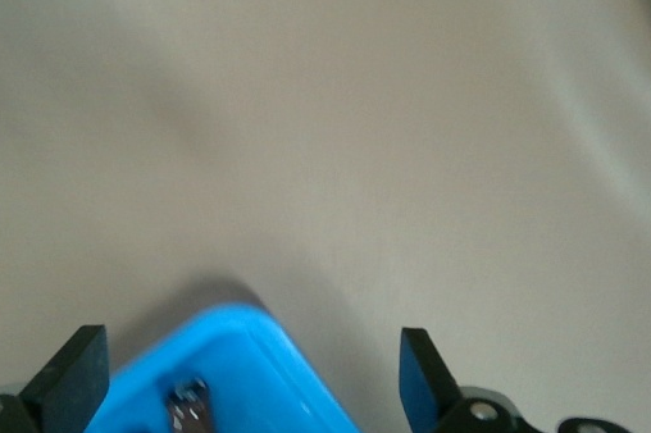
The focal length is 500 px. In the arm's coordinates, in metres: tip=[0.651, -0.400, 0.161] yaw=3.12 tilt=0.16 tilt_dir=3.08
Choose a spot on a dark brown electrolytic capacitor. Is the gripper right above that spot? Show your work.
Dark brown electrolytic capacitor: at (187, 404)
Spot straight below the gripper: (229, 240)
Offset right in the image ≈ -0.030 m
Offset up in the image ≈ -0.096 m
Image right, in the arm's axes = (cos(yaw), sin(yaw)) = (cos(3.12), sin(3.12)) = (-1.000, 0.022)
Image up, in the arm's axes = (-sin(yaw), cos(yaw)) = (-0.022, -1.000)
Move = offset right × image right + offset up × image up = -0.030 × (-1.000, 0.022) + (-0.096) × (-0.022, -1.000) = (0.032, 0.095) m
Target = tip + move = (0.651, -0.400) + (0.032, 0.095) = (0.683, -0.305) m
Length of the move = √(0.032² + 0.095²) = 0.100 m
Lined up (within 0.02 m)? 0.100 ≥ 0.02, so no
